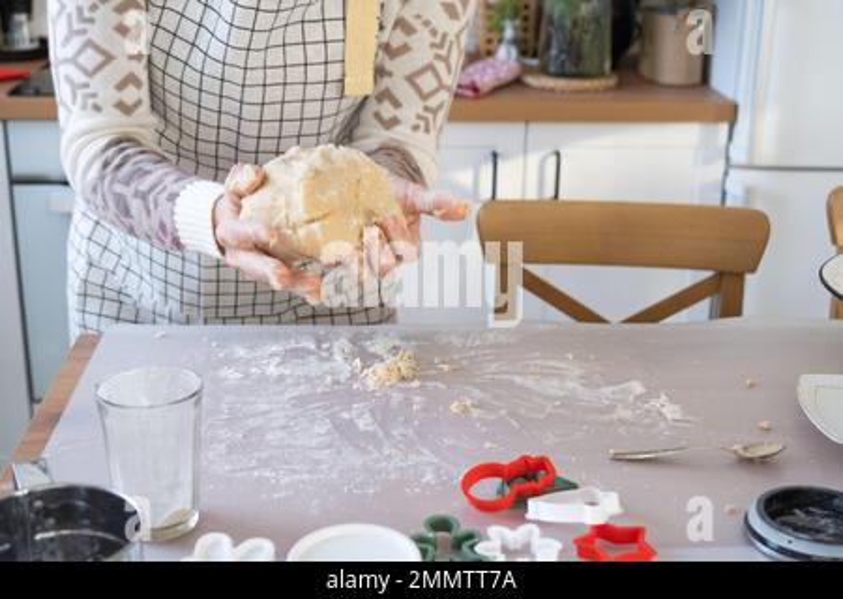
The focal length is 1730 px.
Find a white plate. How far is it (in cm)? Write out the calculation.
Location: (354, 545)
Edges: (291, 549), (414, 545)
Size in pixels = √((414 − 291)² + (549 − 545)²) = 123 px
Actual size ≈ 10.3 cm
Depth = focal length × actual size / size in pixels = 1730 × 10.3 / 123 = 144.9 cm
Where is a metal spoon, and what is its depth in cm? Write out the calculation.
Location: (733, 450)
Edges: (609, 453), (783, 450)
Size in pixels = √((783 − 609)² + (453 − 450)²) = 174 px
Actual size ≈ 16.7 cm
Depth = focal length × actual size / size in pixels = 1730 × 16.7 / 174 = 166.0 cm
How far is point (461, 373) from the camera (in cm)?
185.0
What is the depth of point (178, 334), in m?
1.94
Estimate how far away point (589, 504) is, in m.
1.56
